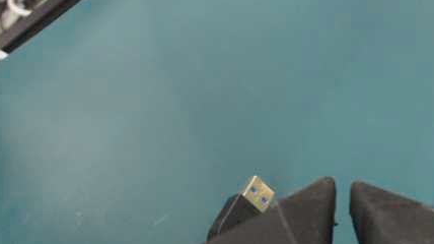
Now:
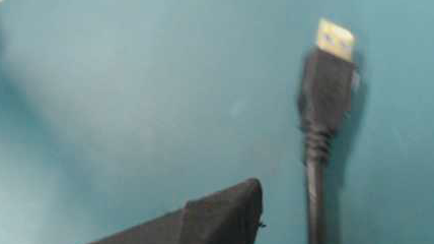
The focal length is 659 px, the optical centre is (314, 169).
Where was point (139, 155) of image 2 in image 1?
[72, 238]
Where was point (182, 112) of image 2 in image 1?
[121, 216]
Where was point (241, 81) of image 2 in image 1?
[179, 209]
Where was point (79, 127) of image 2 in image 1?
[33, 197]
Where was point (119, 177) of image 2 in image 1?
out of view
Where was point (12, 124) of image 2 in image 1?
out of view
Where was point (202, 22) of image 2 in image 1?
[168, 149]
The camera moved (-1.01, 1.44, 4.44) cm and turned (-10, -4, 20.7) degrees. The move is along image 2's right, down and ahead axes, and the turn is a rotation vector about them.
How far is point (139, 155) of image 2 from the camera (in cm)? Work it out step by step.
Same point in image 1: (72, 238)
Lens distortion: small
With the camera's turn undone = (72, 238) rotated by (10, 4, -20.7) degrees = (143, 195)
Shift in y = 195 − 155 = 40 px
Pixels from centre = 195 − 169 = 26 px
Depth = (focal length × move down − pixels from centre × move ahead) / shift = (659 × 1.44 − 26 × 4.44) / 40 = (948.96 − 115.44) / 40 = 833.52 / 40 = 20.8 cm
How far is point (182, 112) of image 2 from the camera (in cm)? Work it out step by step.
Same point in image 1: (121, 216)
Lens distortion: small
With the camera's turn undone = (121, 216) rotated by (10, 4, -20.7) degrees = (178, 159)
Shift in y = 159 − 112 = 47 px
Pixels from centre = 159 − 169 = -10 px
Depth = (focal length × move down − pixels from centre × move ahead) / shift = (659 × 1.44 − (-10) × 4.44) / 47 = (948.96 − (-44.4)) / 47 = 993.36 / 47 = 21.1 cm
